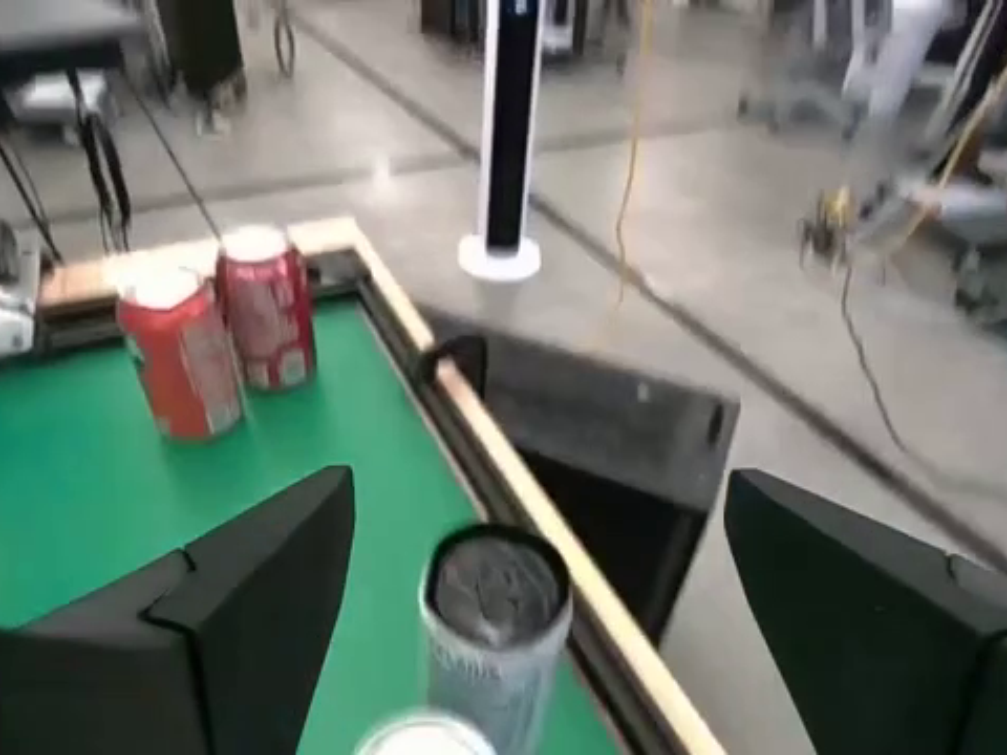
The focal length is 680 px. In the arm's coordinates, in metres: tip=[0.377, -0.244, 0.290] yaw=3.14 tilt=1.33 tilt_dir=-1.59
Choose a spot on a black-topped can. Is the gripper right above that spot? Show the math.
Black-topped can: pixel (498, 609)
Going straight down, the gripper lands: below the picture
Error right in the picture: about 0.002 m
Error up in the picture: about 0.075 m
Picture right, in the arm's axes = (cos(yaw), sin(yaw)) = (cos(3.14), sin(3.14)) = (-1.000, 0.002)
Picture up, in the arm's axes = (-sin(yaw), cos(yaw)) = (-0.002, -1.000)
Move = error right * picture right + error up * picture up = 0.002 * (-1.000, 0.002) + 0.075 * (-0.002, -1.000) = (-0.002, -0.075) m
Goal = tip + move = (0.377, -0.244) + (-0.002, -0.075) = (0.375, -0.319) m
Distance to move = sqrt((-0.002)^2 + (-0.075)^2) = 0.075 m
Lined up (within 0.02 m)? 0.075 >= 0.02, so no
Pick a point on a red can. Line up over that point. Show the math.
Red can: pixel (170, 324)
Going straight down, the gripper lands: below the picture
Error right in the picture: about -0.206 m
Error up in the picture: about 0.309 m
Picture right, in the arm's axes = (cos(yaw), sin(yaw)) = (cos(3.14), sin(3.14)) = (-1.000, 0.002)
Picture up, in the arm's axes = (-sin(yaw), cos(yaw)) = (-0.002, -1.000)
Move = error right * picture right + error up * picture up = -0.206 * (-1.000, 0.002) + 0.309 * (-0.002, -1.000) = (0.205, -0.309) m
Goal = tip + move = (0.377, -0.244) + (0.205, -0.309) = (0.582, -0.553) m
Distance to move = sqrt(0.205^2 + (-0.309)^2) = 0.371 m
Lined up before the move (within 0.02 m)? 0.371 >= 0.02, so no
